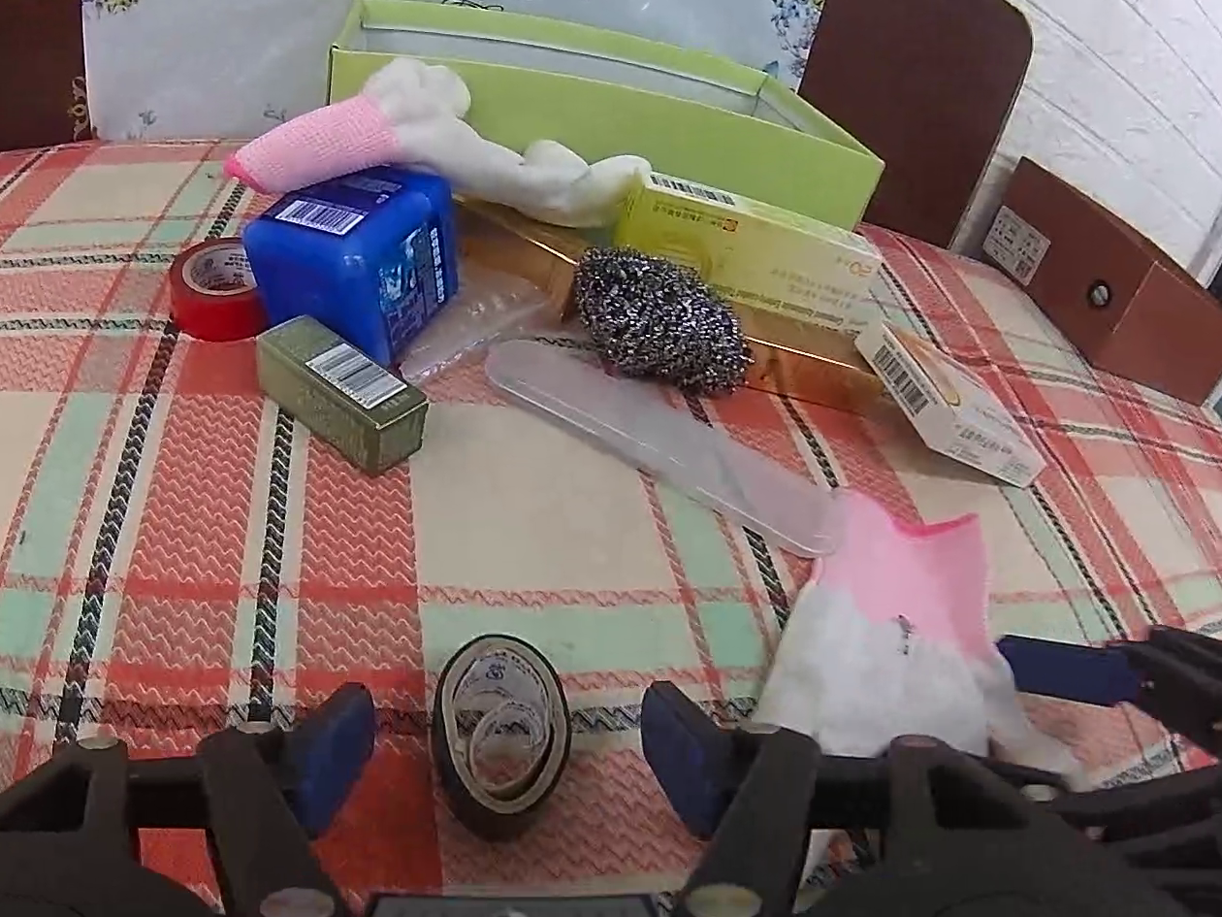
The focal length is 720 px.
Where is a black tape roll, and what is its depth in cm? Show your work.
Pixel: (501, 758)
Opposite edges: (431, 736), (571, 736)
Span in the image = 571 - 431 = 140 px
Physical span ≈ 3.1 cm
Distance = focal length · physical span / span in the image = 720 · 3.1 / 140 = 15.9 cm
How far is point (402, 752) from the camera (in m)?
0.163
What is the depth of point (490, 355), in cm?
26.6
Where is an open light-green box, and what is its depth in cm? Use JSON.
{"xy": [616, 108], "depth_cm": 27.6}
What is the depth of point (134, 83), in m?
0.352
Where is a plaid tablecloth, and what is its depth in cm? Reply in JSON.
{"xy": [131, 544], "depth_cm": 18.5}
